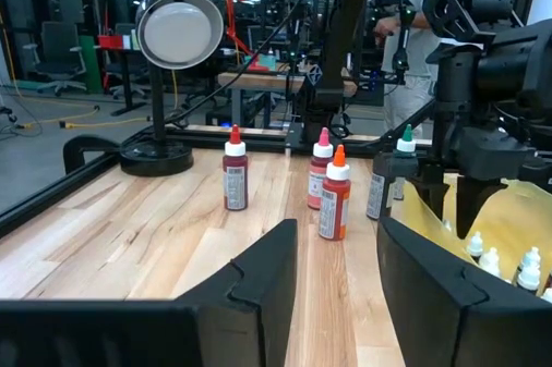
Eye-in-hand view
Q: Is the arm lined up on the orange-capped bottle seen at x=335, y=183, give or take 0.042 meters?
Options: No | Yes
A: No
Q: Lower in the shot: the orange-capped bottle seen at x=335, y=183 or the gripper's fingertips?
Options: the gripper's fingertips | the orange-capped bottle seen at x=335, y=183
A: the gripper's fingertips
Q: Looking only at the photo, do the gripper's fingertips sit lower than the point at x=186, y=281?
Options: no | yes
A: no
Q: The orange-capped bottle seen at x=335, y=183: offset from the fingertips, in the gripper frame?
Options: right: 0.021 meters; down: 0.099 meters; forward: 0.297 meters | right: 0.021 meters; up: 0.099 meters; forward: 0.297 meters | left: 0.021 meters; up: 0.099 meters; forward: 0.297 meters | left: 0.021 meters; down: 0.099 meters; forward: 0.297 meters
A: right: 0.021 meters; down: 0.099 meters; forward: 0.297 meters
